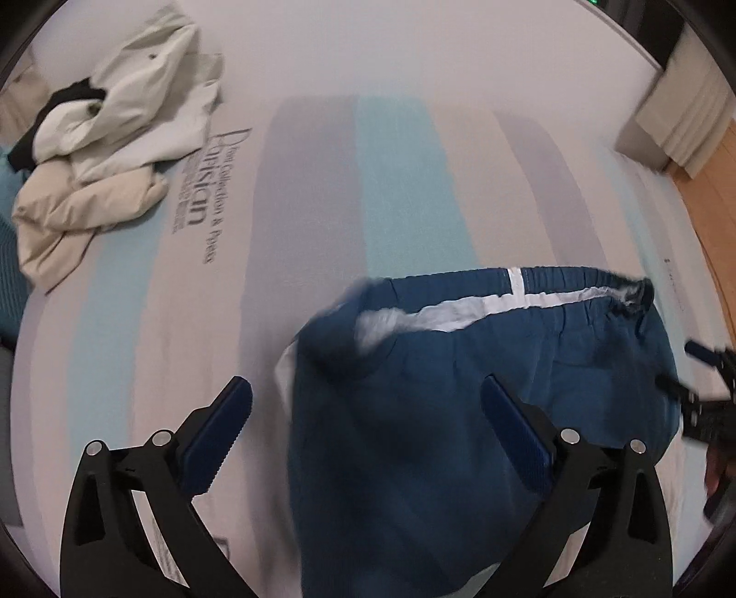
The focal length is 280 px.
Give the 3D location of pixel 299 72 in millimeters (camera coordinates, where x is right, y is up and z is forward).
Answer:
(-133, 467, 420)

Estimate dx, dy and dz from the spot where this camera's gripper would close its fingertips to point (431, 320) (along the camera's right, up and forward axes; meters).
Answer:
(0.056, 0.021, 0.102)

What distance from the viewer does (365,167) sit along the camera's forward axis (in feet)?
1.25

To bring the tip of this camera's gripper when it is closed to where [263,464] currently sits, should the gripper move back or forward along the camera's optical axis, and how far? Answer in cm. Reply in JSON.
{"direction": "forward", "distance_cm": 8.0}

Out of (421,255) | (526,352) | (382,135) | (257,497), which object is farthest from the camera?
(382,135)

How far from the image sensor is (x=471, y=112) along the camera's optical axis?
0.47m

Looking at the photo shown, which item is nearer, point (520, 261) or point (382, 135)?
point (520, 261)

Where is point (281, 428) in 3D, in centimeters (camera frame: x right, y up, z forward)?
(-7.6, -11.1, 22.9)

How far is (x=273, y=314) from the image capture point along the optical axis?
0.29m

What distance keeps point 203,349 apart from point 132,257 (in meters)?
0.20

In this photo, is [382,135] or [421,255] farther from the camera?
[382,135]

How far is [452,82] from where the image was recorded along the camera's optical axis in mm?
456

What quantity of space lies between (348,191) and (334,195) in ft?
0.07

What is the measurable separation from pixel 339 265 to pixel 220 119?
0.40 metres

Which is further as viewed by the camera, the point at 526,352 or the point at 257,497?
the point at 526,352

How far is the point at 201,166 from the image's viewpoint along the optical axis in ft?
1.16

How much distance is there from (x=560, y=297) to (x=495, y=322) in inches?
3.73

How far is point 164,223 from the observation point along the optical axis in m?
0.32

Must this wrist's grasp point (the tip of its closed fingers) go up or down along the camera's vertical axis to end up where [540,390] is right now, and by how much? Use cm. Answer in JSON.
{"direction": "down", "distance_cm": 4.6}

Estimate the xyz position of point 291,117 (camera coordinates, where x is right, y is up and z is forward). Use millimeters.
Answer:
(-132, 332, 412)

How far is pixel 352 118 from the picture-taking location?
0.42 metres

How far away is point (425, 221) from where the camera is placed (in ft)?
1.15

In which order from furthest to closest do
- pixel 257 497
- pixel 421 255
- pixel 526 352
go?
pixel 421 255
pixel 526 352
pixel 257 497

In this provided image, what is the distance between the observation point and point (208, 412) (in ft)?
0.27

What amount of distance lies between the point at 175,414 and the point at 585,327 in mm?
451

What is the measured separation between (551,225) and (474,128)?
0.800 feet

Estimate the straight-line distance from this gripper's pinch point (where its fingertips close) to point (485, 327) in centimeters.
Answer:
15.1
